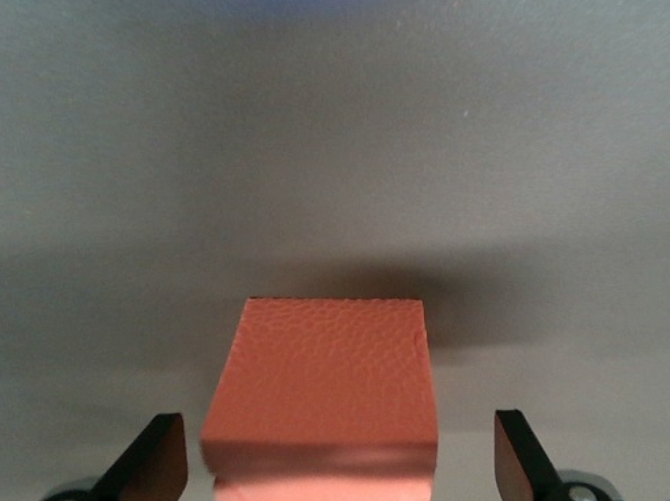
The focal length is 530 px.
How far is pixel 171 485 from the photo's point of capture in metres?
0.145

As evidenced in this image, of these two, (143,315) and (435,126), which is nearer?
(435,126)

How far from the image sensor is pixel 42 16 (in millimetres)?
138

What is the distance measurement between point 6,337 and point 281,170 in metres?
0.121

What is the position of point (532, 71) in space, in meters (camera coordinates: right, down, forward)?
(0.053, -0.048, 0.136)

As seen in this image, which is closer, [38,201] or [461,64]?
[461,64]

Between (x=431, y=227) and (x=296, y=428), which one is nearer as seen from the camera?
(x=296, y=428)

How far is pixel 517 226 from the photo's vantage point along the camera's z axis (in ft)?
0.526

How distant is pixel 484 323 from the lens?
181 mm

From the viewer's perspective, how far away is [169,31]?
0.452ft

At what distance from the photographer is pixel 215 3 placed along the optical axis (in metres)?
0.133

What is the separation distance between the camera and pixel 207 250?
172 mm

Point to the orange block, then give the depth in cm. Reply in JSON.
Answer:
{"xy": [320, 407], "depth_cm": 13.5}

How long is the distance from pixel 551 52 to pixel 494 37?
0.053ft

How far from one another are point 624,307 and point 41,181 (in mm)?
192

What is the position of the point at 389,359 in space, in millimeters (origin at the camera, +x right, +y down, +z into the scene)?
(15, 31, 149)

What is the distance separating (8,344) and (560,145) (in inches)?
7.83

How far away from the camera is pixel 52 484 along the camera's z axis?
0.782ft
